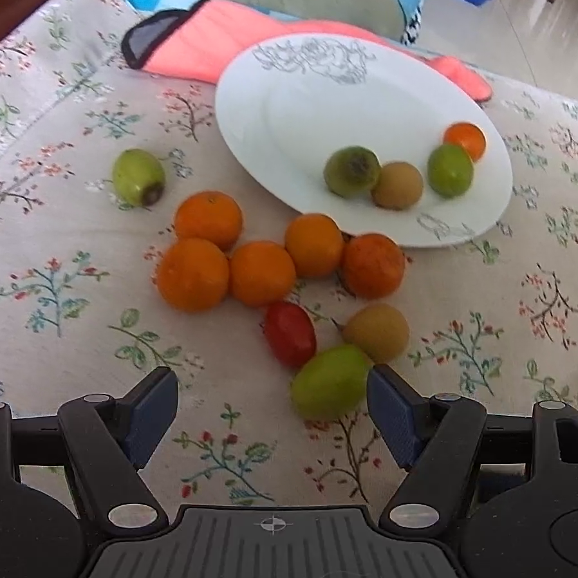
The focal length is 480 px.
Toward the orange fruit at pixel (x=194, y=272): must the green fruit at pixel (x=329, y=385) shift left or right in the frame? Left.
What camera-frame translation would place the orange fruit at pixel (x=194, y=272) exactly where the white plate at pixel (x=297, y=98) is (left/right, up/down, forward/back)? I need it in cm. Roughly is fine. Right: 5 cm, then up: 12 cm, then forward: 11 cm.
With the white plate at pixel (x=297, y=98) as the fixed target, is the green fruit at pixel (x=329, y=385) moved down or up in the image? Up.
